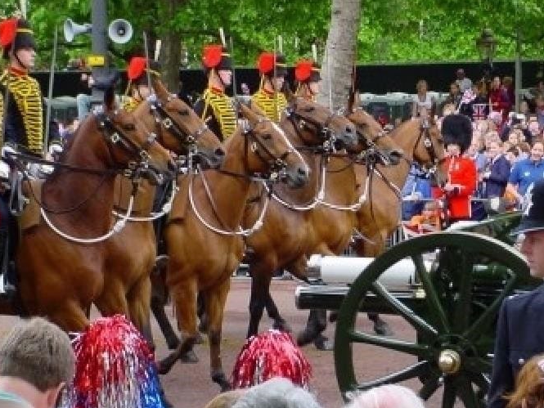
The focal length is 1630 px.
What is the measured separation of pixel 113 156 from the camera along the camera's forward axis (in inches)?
416

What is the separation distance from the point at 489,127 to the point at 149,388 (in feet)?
51.9

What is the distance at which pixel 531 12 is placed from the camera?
2654 cm

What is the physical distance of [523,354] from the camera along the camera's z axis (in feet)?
17.7

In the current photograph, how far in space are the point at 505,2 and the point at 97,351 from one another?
804 inches

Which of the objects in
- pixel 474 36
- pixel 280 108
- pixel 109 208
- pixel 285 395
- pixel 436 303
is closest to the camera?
pixel 285 395

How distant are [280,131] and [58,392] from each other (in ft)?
25.2

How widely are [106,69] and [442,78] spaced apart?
28.2 meters

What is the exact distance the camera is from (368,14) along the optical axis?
28.5m

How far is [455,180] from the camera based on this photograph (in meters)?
16.8

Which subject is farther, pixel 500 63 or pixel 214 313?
pixel 500 63

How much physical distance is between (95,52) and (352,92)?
317cm

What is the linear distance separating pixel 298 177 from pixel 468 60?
3276 cm

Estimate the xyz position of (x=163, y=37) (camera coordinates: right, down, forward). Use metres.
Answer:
(-1.93, -2.97, 28.98)

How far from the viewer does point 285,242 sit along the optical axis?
43.0ft

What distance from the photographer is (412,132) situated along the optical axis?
1646 centimetres

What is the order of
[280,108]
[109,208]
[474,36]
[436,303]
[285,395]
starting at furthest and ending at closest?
[474,36] > [280,108] > [109,208] > [436,303] > [285,395]

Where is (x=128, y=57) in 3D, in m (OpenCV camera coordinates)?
(-2.72, -2.76, 30.77)

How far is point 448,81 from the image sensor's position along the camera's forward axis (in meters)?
38.9

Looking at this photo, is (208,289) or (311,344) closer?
(208,289)

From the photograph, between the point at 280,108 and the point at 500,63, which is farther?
the point at 500,63

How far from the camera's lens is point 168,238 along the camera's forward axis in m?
11.7

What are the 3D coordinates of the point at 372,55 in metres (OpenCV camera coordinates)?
(2.92, -4.32, 47.25)
